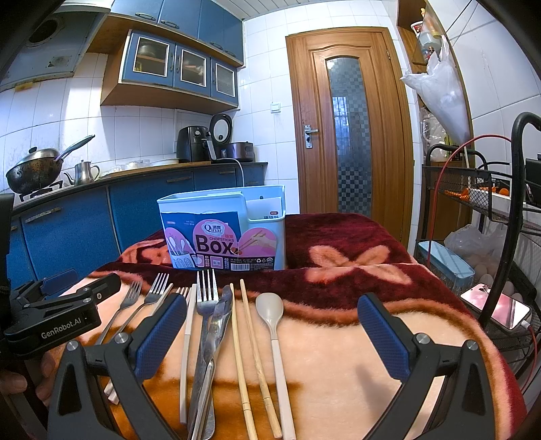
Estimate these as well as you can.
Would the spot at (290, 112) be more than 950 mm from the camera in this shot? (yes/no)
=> yes
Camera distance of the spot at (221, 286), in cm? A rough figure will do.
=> 25 cm
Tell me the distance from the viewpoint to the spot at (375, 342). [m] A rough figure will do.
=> 0.08 m
